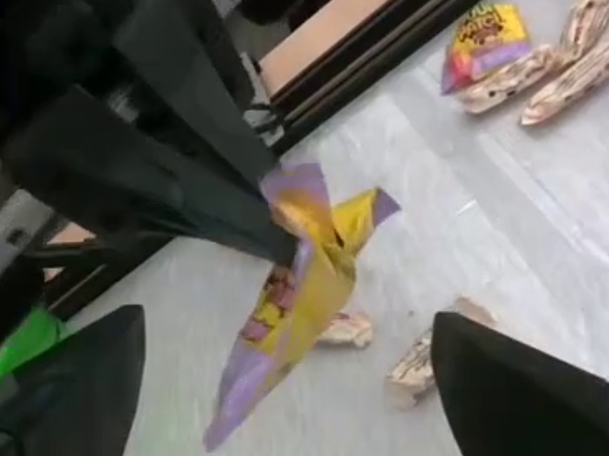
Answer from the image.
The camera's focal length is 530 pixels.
Along the approach vector, what's the offset from the TCP to the packet at x=492, y=43? Use inches. Just the number.

13.7

I need to line up with the packet at x=492, y=43. How far sideways? Use inches. Just the number. Count right as positive.

7.2

Is moving up or moving down in the wrist cam view what aims the gripper at the packet at x=492, y=43?

up

